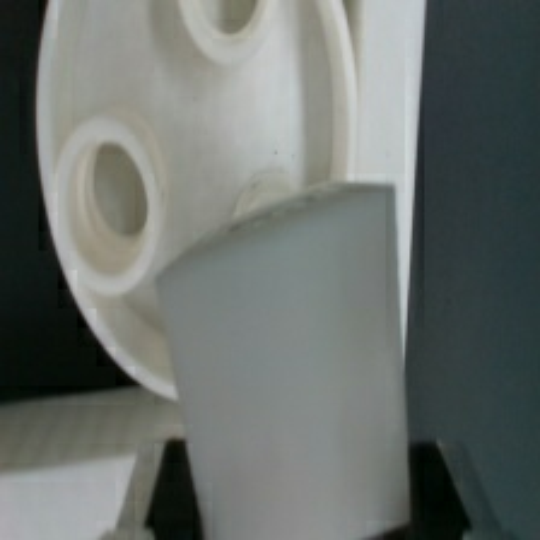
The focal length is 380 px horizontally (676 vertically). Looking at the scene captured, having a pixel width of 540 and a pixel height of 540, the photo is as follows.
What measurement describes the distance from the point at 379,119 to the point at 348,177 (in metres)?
0.015

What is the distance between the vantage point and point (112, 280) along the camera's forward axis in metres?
0.137

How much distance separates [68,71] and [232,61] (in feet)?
0.176

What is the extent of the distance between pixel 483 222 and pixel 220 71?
0.123 m

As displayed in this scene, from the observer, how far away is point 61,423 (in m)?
0.151

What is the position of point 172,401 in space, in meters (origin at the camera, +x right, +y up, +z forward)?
(-0.041, -0.031, 0.153)

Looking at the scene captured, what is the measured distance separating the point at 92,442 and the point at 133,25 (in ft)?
0.286

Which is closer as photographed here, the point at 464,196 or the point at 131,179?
the point at 131,179

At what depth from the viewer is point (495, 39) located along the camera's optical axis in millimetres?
158

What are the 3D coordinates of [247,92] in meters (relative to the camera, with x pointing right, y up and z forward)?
(-0.010, 0.037, 0.143)

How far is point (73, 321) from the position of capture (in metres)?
0.160

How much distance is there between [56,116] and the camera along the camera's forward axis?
0.123m

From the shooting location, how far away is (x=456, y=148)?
0.542 ft

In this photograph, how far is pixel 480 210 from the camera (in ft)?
0.564

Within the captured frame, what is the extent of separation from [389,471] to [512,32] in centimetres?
13.9

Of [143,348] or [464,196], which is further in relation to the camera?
[464,196]

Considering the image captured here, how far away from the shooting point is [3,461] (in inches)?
5.47

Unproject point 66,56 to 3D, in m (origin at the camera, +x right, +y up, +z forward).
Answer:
(-0.067, 0.038, 0.124)

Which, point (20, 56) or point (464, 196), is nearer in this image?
point (20, 56)

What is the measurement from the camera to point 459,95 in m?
0.161

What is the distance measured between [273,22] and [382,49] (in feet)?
0.129
